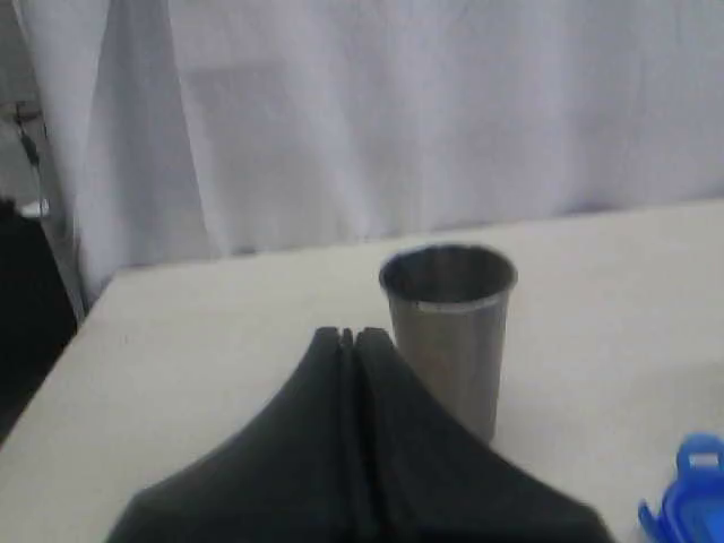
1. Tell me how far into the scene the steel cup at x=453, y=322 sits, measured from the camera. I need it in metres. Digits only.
0.34
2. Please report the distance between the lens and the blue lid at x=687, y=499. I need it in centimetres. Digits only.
33
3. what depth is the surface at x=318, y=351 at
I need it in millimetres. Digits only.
102
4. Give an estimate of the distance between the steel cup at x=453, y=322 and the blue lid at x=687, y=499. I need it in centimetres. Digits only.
17
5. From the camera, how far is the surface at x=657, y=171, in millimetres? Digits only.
724
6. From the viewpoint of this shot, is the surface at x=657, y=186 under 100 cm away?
yep
